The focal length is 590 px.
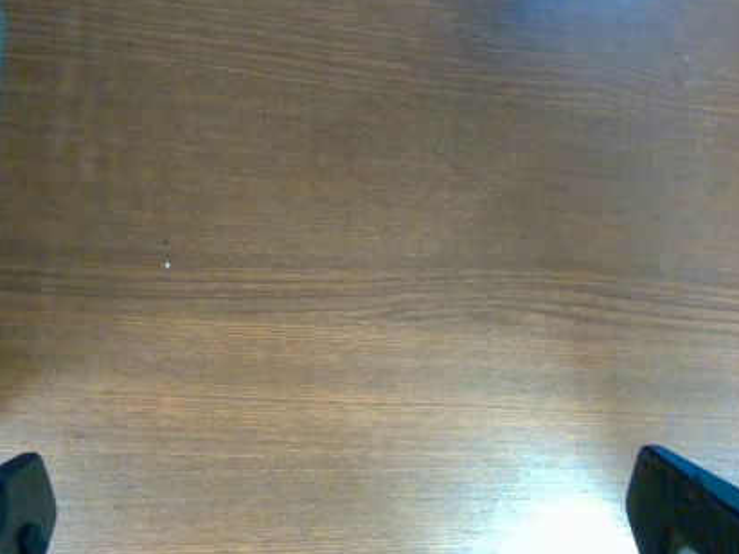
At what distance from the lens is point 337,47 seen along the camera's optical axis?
1.433 ft

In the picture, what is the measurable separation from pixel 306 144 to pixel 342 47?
3.13 inches

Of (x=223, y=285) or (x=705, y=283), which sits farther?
(x=705, y=283)

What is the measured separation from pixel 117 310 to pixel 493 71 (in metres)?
0.33

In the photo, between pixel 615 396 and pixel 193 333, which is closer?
pixel 193 333

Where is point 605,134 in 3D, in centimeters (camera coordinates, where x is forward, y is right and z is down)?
(47.2, 18.8, -11.4)

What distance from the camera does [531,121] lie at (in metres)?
0.46

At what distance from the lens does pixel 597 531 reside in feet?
1.50

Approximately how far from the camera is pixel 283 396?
1.375 feet

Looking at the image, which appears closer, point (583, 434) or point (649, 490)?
point (649, 490)

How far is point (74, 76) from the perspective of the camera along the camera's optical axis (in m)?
0.40

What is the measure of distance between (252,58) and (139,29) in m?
0.08

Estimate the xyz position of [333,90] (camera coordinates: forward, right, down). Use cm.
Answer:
(43.5, -2.7, -13.9)

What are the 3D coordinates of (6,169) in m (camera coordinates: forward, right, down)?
(0.392, -0.252, -0.074)

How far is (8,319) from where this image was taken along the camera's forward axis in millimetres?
389

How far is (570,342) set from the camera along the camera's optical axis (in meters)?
0.46

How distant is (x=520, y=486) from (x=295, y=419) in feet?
0.59

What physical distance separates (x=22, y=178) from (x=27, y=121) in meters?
0.04

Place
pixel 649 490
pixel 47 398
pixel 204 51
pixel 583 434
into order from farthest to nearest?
1. pixel 583 434
2. pixel 204 51
3. pixel 47 398
4. pixel 649 490

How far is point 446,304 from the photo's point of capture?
44.3 cm

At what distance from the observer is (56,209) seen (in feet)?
1.30

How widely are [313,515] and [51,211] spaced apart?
11.20 inches

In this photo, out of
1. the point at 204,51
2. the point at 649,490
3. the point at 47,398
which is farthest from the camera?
the point at 204,51
